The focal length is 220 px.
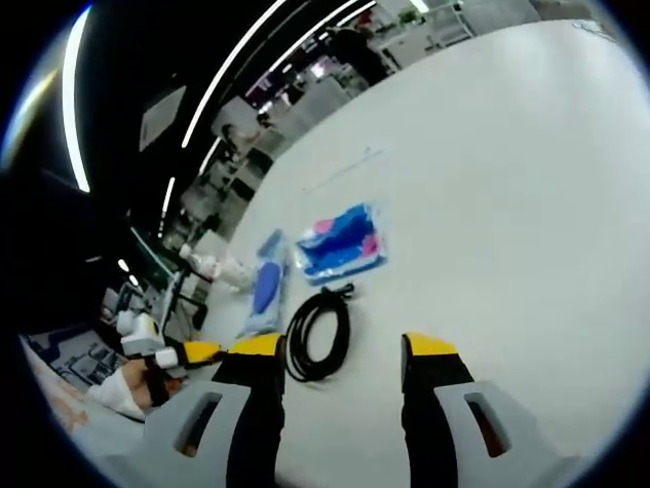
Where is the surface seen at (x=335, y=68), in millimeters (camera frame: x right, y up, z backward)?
(110, 2626, -2476)

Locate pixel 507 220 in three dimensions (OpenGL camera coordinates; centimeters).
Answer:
(16.7, 2.0, -14.7)

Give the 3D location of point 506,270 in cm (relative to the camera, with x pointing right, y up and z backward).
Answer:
(14.7, -2.3, -13.1)

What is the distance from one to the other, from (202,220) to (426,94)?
4.992 metres

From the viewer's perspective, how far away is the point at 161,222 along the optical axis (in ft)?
13.314

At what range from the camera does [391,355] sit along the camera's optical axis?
0.171 metres

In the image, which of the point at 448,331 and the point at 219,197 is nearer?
the point at 448,331

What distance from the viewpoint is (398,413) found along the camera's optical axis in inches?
5.21

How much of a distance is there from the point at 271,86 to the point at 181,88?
4.936 feet

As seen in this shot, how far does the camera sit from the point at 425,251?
0.673 ft

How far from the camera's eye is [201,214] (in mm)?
4338

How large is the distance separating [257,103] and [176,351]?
12.953ft

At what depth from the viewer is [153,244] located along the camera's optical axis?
628 mm

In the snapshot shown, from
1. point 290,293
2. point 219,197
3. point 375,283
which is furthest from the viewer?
point 219,197

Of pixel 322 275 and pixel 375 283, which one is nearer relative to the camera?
pixel 375 283

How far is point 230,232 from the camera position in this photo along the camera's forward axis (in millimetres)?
4407

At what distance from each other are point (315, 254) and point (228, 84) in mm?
4445

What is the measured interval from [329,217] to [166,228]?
209.21 inches

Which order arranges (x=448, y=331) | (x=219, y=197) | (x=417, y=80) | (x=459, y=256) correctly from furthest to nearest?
1. (x=219, y=197)
2. (x=417, y=80)
3. (x=459, y=256)
4. (x=448, y=331)

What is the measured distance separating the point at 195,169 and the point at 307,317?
4.945 meters

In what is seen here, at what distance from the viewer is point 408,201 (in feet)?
0.851

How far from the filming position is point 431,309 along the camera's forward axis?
0.168m

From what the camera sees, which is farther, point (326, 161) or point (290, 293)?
point (326, 161)
